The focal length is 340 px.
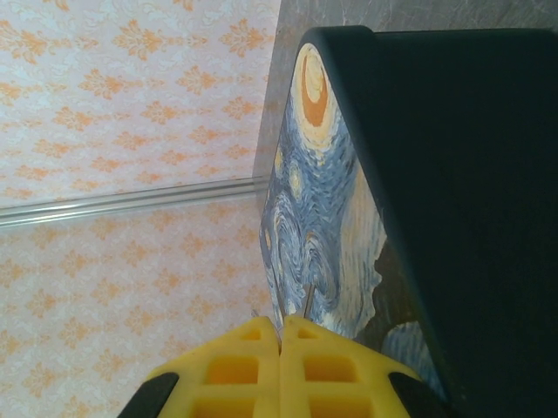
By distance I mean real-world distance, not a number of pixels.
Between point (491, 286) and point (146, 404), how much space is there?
6.6 centimetres

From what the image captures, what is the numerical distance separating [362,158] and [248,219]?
2.424ft

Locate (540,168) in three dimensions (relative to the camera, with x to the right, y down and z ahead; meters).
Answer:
(0.062, -0.009, 0.080)

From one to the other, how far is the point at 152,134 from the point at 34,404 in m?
0.544

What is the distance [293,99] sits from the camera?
112 millimetres

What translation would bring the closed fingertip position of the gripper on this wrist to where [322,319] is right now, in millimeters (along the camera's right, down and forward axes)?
(14, 5, 28)

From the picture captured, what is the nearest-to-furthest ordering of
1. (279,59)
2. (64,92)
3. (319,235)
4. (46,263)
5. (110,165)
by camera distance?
(319,235)
(279,59)
(64,92)
(110,165)
(46,263)

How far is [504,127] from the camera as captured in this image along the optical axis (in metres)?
0.082

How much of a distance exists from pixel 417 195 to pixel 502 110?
36mm

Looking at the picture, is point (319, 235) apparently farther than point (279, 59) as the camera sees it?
No

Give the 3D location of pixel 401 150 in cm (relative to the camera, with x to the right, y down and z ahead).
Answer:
(2.6, -1.2, 7.4)

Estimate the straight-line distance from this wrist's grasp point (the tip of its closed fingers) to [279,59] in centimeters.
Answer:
37.8

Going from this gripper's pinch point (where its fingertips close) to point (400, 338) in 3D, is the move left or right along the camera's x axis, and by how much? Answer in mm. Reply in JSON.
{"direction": "right", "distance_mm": 24}

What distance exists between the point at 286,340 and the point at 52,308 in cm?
78.5

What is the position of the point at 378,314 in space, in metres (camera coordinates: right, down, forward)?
(0.022, 0.025, 0.079)

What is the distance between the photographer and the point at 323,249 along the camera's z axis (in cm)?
10.9

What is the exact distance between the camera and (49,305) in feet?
2.243

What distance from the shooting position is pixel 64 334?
0.669m

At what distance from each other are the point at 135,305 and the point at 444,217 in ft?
2.461

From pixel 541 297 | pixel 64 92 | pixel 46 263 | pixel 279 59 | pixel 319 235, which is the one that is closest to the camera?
pixel 541 297

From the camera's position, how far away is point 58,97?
0.458 metres

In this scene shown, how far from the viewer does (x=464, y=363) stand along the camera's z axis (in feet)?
0.192

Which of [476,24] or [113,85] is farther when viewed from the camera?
[113,85]

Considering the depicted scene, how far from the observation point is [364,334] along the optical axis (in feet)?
0.290

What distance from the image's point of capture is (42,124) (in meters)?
0.501

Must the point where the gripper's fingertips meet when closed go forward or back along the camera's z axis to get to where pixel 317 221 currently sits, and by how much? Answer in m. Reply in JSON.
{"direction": "forward", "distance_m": 0.017}
